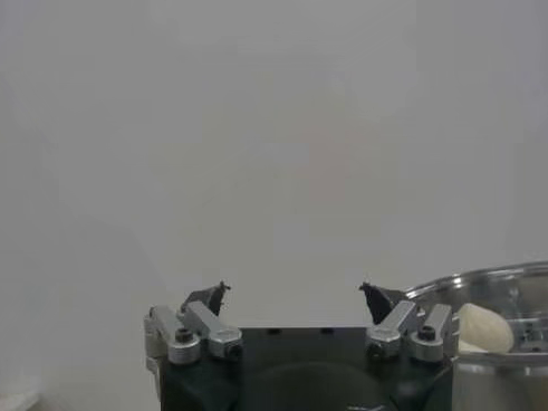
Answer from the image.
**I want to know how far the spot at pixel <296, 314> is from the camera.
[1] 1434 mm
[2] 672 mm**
2

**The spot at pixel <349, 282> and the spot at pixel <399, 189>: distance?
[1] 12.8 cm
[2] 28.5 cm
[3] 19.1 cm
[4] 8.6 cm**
3

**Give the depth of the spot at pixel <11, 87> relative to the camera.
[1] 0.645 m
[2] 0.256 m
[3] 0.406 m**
1

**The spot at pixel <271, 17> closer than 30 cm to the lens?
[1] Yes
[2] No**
2

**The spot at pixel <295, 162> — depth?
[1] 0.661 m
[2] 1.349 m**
1

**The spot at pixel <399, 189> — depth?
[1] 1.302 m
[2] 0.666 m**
2

